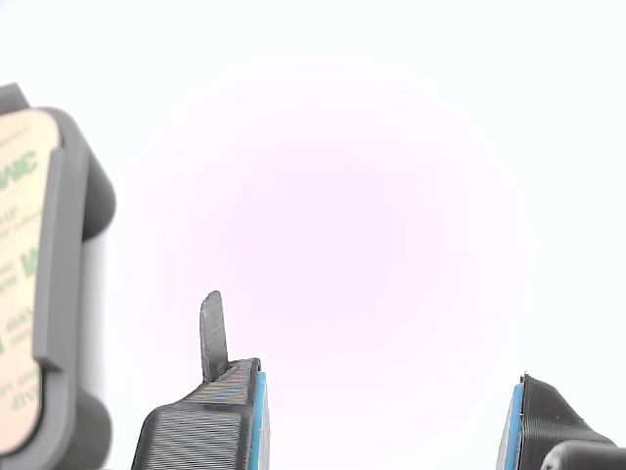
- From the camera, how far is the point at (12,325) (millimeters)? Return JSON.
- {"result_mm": 247}
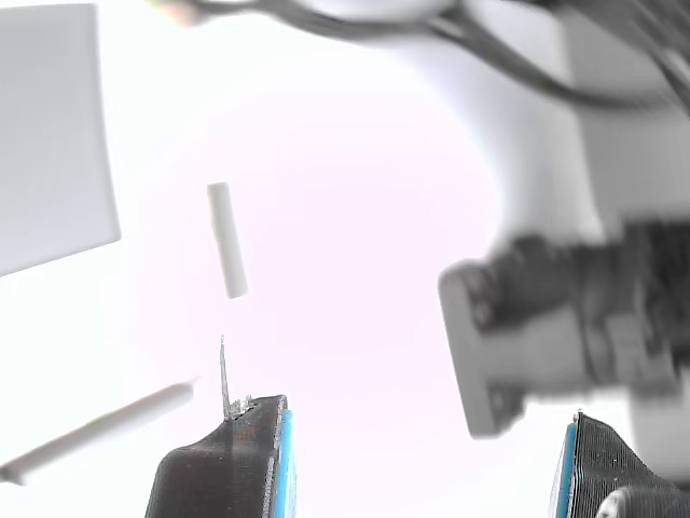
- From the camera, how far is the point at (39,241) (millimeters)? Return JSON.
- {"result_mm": 265}
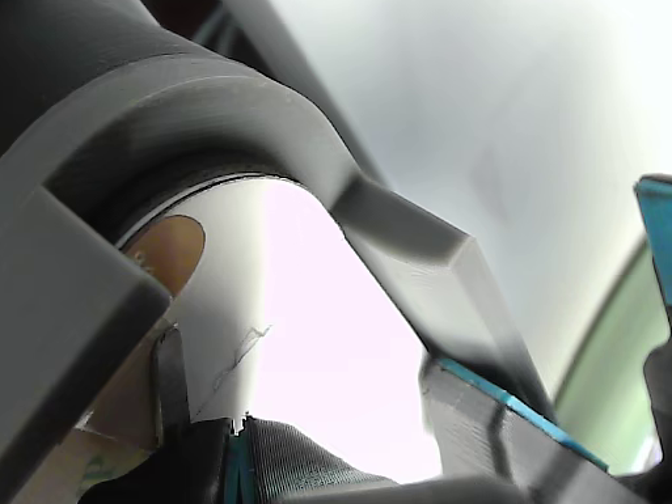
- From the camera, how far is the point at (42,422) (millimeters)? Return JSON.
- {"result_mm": 82}
